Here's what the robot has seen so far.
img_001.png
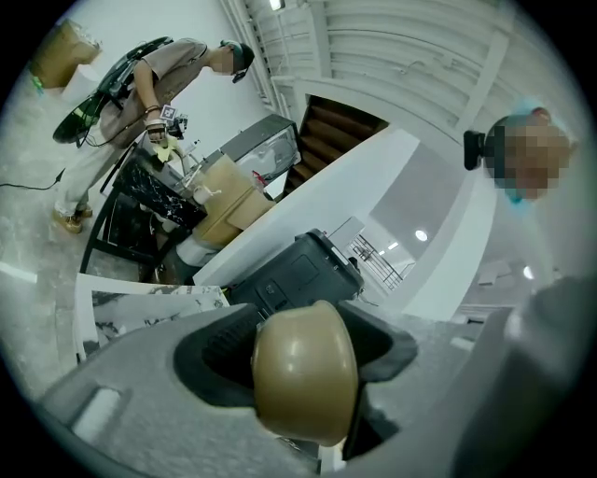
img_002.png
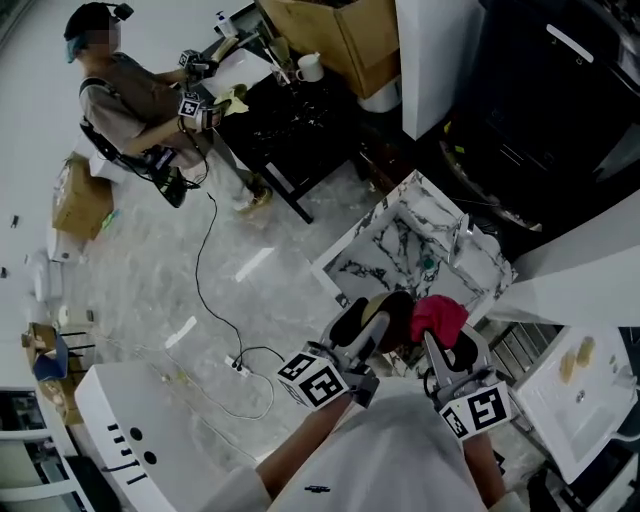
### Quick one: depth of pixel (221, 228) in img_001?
0.82 m.

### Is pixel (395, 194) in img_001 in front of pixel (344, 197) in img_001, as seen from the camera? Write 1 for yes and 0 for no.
0

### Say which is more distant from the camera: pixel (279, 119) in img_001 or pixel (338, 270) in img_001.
I'd go with pixel (279, 119) in img_001.

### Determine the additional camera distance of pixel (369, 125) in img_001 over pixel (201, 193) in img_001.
Approximately 0.62 m.

